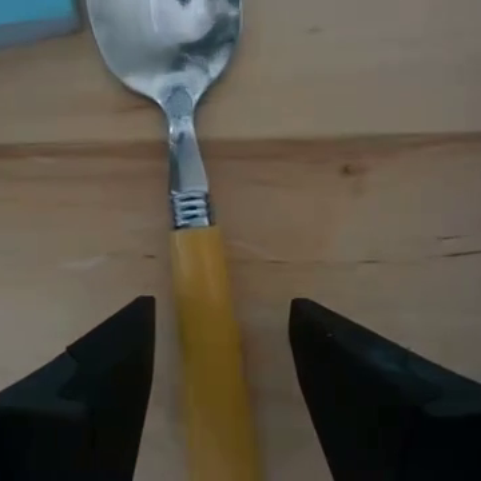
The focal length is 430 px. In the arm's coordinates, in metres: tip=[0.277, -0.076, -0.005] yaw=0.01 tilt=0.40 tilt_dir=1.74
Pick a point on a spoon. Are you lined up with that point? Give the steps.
Spoon: at (186, 159)
Where the gripper would land: (229, 320)
Offset right in the image ≈ -0.011 m
Offset up in the image ≈ 0.040 m
Image right, in the arm's axes = (cos(yaw), sin(yaw)) = (cos(0.01), sin(0.01)) = (1.000, 0.010)
Image up, in the arm's axes = (-sin(yaw), cos(yaw)) = (-0.010, 1.000)
Move = offset right × image right + offset up × image up = -0.011 × (1.000, 0.010) + 0.040 × (-0.010, 1.000) = (-0.011, 0.040) m
Goal = tip + move = (0.277, -0.076) + (-0.011, 0.040) = (0.266, -0.036) m
Length of the move = √((-0.011)² + 0.040²) = 0.041 m
Lined up (within 0.02 m)? 0.041 ≥ 0.02, so no
